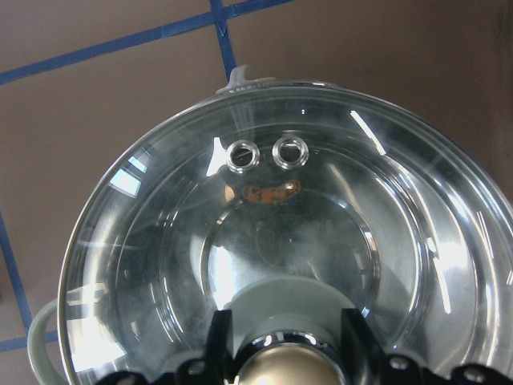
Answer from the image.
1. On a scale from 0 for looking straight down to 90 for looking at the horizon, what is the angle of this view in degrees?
7°
